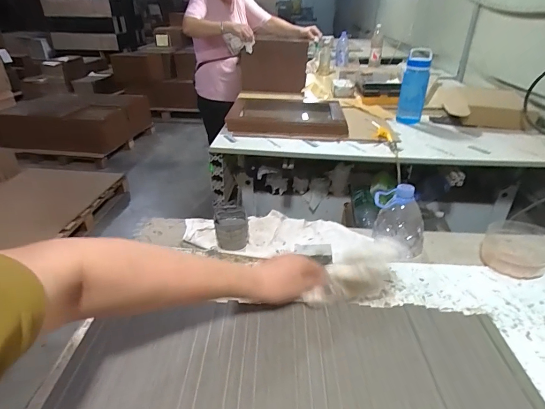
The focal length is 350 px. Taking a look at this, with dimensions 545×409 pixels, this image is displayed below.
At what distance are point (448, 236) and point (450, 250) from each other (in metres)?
0.056

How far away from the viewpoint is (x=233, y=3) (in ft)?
6.228

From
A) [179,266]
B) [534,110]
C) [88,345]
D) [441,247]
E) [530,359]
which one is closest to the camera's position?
[179,266]

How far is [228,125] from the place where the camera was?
1.409 m

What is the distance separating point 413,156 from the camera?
1.228 m

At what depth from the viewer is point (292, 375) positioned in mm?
387

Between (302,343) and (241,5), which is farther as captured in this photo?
(241,5)

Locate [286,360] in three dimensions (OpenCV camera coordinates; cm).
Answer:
(1.6, 18.0, 40.4)

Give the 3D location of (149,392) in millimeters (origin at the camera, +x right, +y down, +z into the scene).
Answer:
(-128, 197, 367)

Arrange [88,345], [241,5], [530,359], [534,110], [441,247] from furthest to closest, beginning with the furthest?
[241,5] → [534,110] → [441,247] → [530,359] → [88,345]

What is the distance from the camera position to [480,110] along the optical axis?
1449mm

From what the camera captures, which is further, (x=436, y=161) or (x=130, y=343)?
(x=436, y=161)

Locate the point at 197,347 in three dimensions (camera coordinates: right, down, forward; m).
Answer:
(-0.089, 0.170, 0.418)

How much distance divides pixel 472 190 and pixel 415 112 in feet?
1.466

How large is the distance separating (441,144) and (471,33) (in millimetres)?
1244

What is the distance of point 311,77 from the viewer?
252.0 cm

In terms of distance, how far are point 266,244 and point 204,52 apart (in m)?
1.788

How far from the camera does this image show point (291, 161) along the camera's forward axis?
131.1 cm

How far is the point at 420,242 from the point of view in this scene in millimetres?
694

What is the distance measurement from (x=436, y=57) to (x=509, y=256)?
225.2 cm

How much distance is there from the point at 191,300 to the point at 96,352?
0.134 m

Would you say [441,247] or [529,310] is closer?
[529,310]

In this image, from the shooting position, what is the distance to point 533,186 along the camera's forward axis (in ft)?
4.852
